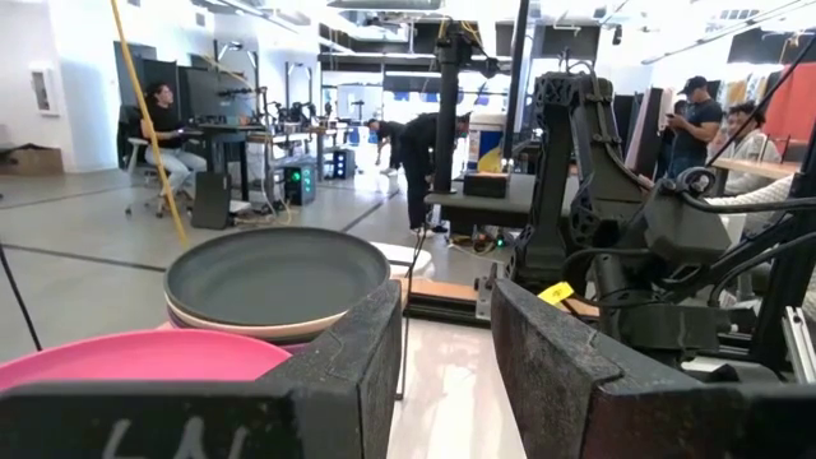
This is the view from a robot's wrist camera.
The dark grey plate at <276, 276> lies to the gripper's left.
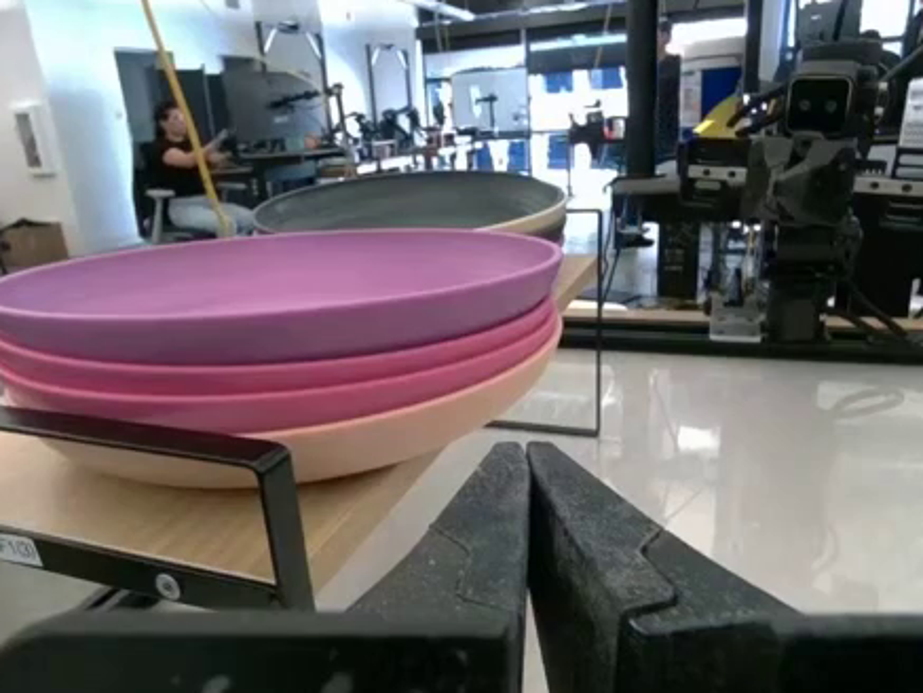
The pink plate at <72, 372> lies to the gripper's left.
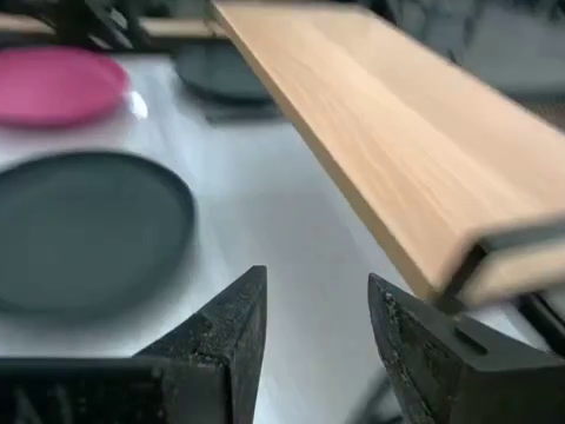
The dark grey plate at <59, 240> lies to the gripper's left.
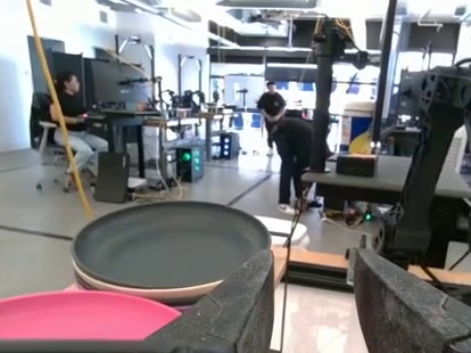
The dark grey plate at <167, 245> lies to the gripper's left.
